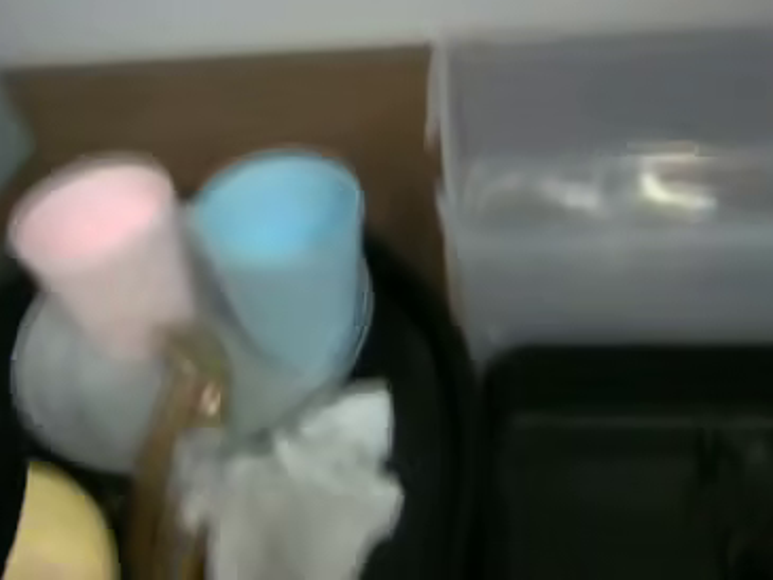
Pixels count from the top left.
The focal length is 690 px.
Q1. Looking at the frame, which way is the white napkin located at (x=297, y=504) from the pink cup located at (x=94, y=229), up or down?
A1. down

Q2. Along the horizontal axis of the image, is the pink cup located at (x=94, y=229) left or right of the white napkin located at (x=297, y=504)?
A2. left

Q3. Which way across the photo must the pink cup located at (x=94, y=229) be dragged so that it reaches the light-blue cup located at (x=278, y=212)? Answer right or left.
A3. right

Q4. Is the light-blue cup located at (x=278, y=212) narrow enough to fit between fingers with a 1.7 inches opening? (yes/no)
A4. no

